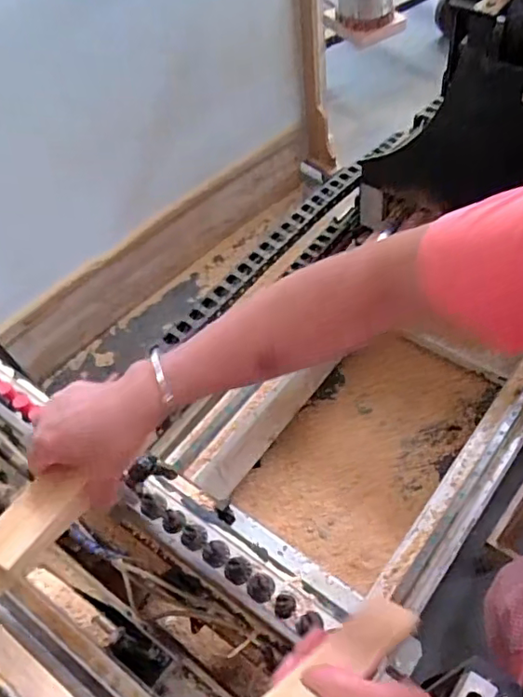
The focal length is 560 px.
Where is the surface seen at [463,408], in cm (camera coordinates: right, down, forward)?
(57.2, 17.4, 153.2)

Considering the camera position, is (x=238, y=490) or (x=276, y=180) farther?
(x=276, y=180)

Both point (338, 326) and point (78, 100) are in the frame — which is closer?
point (338, 326)

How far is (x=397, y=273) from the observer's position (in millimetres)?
404

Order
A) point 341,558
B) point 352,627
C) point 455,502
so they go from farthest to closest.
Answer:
1. point 341,558
2. point 455,502
3. point 352,627

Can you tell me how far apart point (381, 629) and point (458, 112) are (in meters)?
1.322

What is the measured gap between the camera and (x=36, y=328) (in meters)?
1.665

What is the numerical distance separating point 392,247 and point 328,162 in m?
1.963

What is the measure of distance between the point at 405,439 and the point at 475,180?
70.3 centimetres

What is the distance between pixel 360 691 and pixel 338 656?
50 millimetres

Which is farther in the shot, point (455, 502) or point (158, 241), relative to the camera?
point (158, 241)

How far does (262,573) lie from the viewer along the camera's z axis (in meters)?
0.587

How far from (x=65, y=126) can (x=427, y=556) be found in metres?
1.478

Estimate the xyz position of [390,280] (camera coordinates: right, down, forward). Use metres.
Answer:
(0.094, -0.047, 0.406)

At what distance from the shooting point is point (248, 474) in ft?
4.902

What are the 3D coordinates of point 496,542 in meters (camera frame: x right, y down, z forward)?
(0.503, 0.415, 1.125)

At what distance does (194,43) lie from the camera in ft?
5.329

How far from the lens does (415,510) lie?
138.0 centimetres

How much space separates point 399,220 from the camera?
5.263ft

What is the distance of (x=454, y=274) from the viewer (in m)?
0.344

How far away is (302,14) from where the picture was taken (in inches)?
75.94

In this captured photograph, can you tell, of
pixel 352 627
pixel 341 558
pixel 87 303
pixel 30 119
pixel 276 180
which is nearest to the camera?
pixel 352 627

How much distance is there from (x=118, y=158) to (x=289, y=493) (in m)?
1.197
